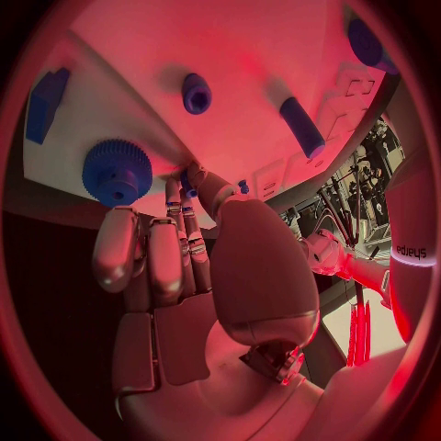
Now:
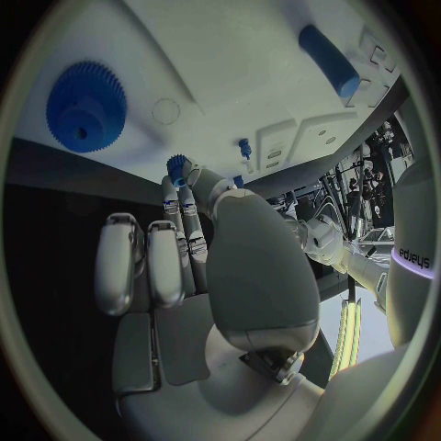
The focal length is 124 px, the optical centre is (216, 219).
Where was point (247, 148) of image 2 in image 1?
[245, 187]
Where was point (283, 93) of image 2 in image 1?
[271, 144]
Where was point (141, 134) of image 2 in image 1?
[162, 187]
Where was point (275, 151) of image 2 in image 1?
[269, 183]
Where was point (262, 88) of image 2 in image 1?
[253, 147]
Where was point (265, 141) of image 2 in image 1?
[261, 179]
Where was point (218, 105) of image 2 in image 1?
[221, 164]
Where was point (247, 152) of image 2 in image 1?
[245, 190]
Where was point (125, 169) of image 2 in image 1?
[145, 211]
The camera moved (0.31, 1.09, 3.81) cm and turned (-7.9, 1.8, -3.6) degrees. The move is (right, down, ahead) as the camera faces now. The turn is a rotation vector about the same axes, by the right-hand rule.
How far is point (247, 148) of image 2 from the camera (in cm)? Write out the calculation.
In image 1: (245, 187)
Lens distortion: too large to triangulate
Depth ≈ 14.8 cm
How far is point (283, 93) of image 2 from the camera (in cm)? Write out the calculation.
In image 1: (271, 144)
Lens distortion: too large to triangulate
Depth ≈ 8.4 cm
